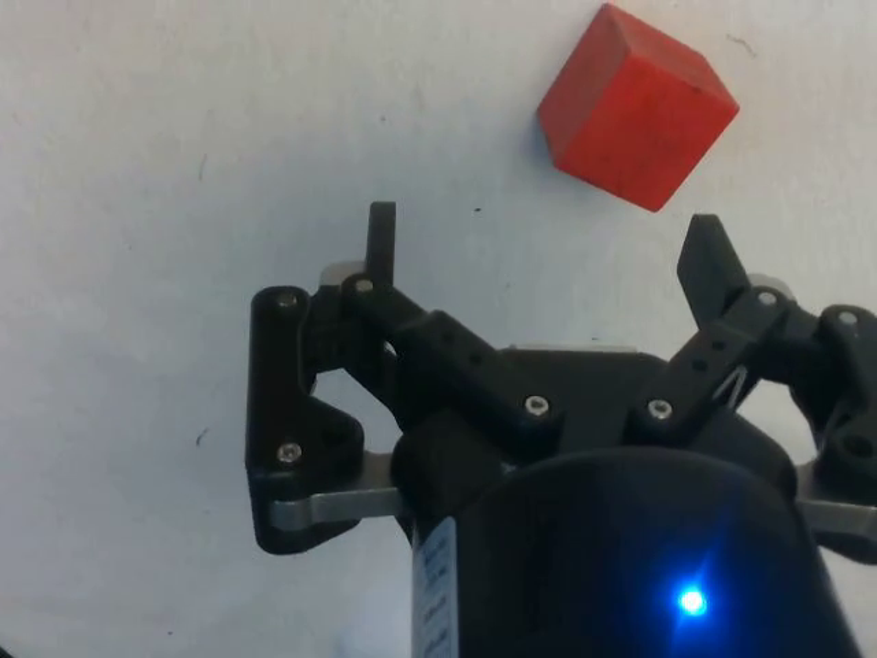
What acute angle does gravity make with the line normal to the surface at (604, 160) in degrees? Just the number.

0

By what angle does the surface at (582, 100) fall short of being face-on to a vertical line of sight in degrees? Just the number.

89

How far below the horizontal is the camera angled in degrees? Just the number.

49

